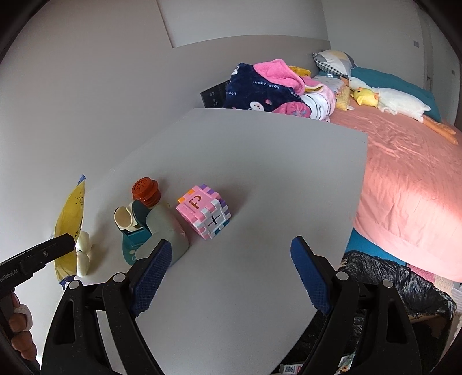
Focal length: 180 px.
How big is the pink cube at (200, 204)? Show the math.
Physical span ≈ 5.4 cm
Opposite edges: (188, 191), (222, 228)
Span in pixels = √((222 − 188)² + (228 − 191)²) = 50 px
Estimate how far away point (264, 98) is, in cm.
47.1
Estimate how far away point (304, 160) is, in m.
0.233
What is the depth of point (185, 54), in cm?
40.1
